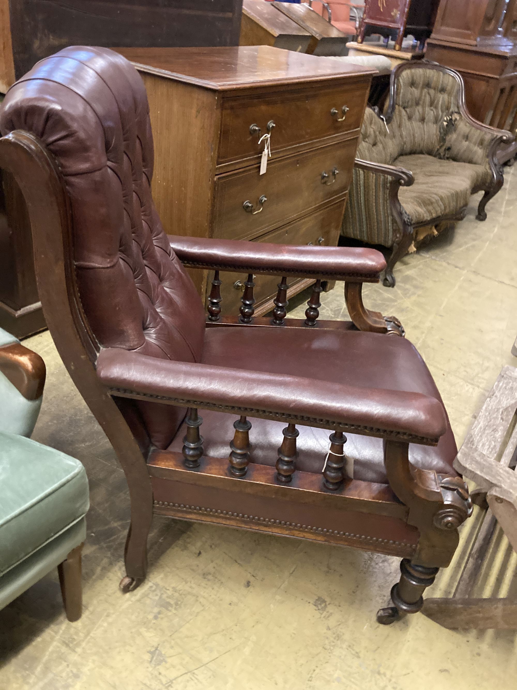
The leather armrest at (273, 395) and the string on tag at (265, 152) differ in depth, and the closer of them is the leather armrest.
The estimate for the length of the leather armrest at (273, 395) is 1.9 ft.
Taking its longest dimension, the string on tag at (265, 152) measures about 0.3 ft.
